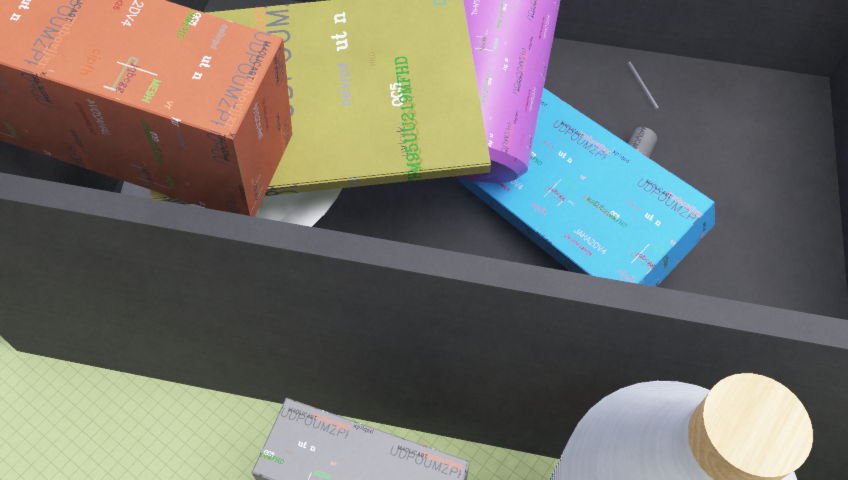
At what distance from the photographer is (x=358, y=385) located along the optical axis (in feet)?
1.61

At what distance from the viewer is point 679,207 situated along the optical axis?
53.9 cm

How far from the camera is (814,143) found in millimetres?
668

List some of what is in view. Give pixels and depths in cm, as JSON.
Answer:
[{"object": "box", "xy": [599, 201], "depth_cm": 56.0}]

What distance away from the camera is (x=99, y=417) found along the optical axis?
21.54 inches

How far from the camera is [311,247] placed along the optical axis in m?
0.36

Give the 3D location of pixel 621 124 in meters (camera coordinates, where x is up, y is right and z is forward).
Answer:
(0.098, 0.168, 0.679)

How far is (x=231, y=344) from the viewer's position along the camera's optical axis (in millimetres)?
475

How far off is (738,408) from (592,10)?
53.6cm

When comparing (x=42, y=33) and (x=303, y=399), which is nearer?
(x=42, y=33)

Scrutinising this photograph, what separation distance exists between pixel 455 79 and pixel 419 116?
0.04 metres

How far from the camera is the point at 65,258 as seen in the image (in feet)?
1.37

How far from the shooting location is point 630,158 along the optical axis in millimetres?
565

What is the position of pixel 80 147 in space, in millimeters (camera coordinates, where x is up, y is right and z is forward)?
(50, -187, 435)

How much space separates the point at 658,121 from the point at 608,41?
9.6 centimetres

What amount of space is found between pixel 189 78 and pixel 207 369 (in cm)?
21.6

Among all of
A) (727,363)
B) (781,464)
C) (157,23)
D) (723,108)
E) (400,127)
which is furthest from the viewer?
(723,108)

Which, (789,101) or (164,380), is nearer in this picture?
(164,380)
